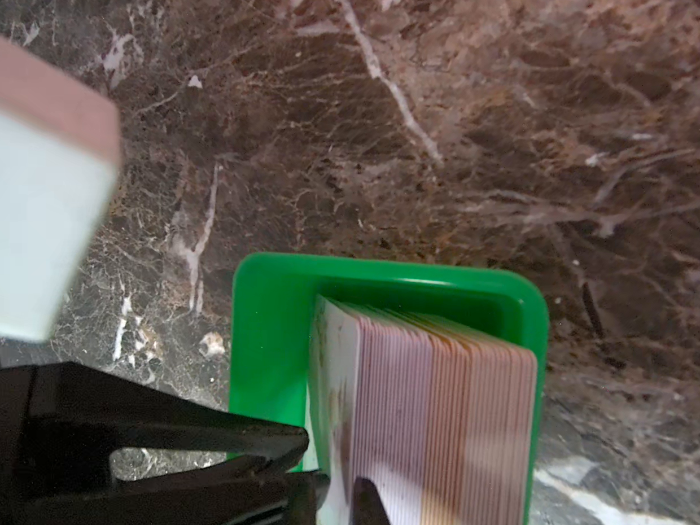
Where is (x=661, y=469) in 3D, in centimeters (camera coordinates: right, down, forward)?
(9.3, 5.8, 11.5)

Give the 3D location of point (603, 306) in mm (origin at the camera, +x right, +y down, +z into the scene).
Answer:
(78, 13, 121)

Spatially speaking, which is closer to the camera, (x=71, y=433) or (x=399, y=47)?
(x=71, y=433)

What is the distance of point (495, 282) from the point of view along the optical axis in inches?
3.75

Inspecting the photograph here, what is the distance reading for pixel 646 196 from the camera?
0.117 meters

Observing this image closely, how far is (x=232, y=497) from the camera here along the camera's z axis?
3.56 inches

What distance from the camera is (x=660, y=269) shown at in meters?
0.116

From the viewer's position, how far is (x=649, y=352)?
117mm

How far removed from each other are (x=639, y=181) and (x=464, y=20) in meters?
0.075

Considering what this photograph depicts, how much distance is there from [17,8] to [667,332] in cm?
38.8

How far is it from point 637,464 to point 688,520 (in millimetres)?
18

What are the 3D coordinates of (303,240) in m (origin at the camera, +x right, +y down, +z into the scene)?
(-0.021, -0.008, 0.165)

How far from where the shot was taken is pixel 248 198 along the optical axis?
0.579 ft

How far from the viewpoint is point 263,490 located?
97 millimetres

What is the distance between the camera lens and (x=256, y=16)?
0.173 meters

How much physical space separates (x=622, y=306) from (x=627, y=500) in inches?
2.23

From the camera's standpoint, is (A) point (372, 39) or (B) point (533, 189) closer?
(B) point (533, 189)

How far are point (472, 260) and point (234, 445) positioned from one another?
9.7cm

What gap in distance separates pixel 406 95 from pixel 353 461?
0.120 m

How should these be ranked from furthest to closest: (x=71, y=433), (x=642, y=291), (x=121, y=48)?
(x=121, y=48) > (x=642, y=291) > (x=71, y=433)

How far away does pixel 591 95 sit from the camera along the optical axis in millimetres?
123

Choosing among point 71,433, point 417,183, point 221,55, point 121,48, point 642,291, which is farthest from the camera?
point 121,48

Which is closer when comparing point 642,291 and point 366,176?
point 642,291
